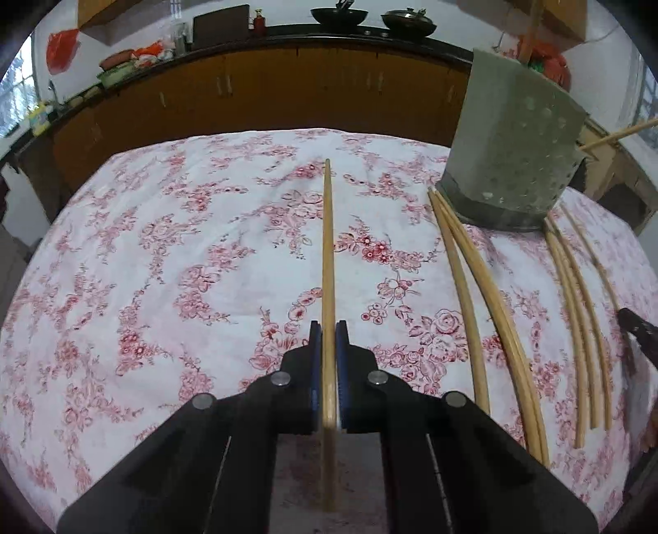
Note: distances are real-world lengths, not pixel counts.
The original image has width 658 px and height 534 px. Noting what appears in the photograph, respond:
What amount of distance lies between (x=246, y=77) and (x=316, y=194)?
122.6 centimetres

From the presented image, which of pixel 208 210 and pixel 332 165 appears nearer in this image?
pixel 208 210

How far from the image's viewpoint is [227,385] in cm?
10.9

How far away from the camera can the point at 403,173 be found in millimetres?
232

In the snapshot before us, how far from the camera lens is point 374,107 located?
109.6 cm

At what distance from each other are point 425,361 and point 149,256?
0.198 metres

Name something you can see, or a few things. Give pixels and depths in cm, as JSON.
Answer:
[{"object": "chopstick", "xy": [328, 247], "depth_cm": 16.4}, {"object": "holder", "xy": [514, 156], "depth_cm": 13.6}, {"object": "table", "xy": [165, 247], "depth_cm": 16.2}]

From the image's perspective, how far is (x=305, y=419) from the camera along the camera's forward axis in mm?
63

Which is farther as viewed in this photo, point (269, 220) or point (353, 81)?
point (353, 81)

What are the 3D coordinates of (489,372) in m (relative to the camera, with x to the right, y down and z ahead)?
(0.094, 0.061, 0.116)

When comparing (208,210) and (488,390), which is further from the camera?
(208,210)

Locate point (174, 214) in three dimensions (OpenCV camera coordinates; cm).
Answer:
(-13.1, -4.6, 18.4)

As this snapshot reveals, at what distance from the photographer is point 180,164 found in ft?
0.778

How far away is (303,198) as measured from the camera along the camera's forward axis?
199 mm

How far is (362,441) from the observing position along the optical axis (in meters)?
0.097

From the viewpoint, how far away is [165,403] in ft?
0.322

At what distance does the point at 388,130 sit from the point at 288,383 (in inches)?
55.64

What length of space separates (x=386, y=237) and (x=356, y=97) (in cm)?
121.6
